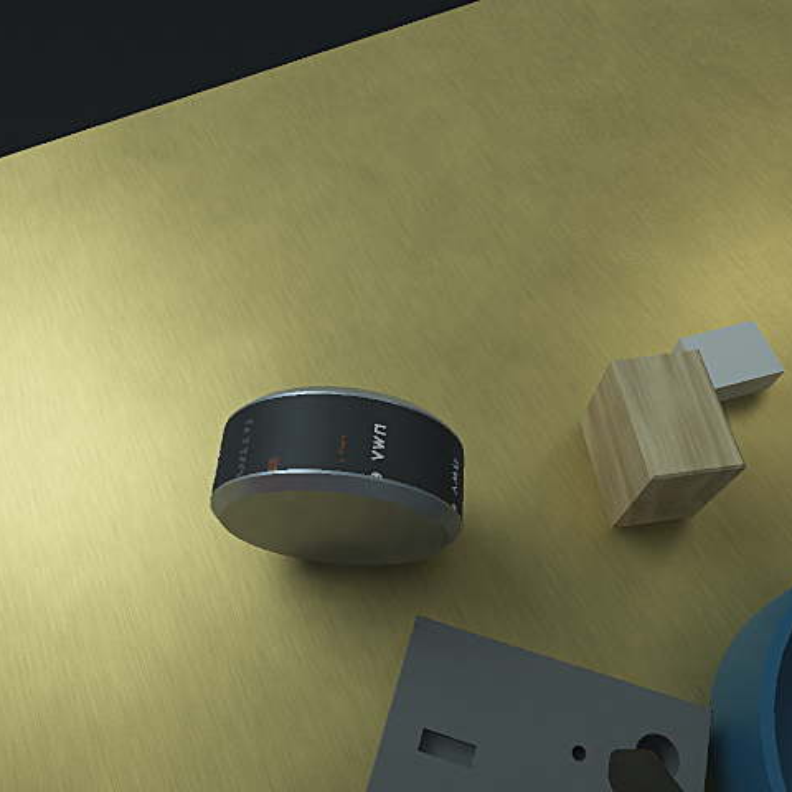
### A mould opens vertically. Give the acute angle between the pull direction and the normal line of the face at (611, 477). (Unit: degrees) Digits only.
90

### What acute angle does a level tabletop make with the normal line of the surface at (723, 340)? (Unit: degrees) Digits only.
90

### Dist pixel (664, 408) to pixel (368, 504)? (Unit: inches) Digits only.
4

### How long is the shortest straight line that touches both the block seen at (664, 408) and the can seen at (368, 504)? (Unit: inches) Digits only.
2

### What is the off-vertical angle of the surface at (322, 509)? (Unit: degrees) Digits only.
0

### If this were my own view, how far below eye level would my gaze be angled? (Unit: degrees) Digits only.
62

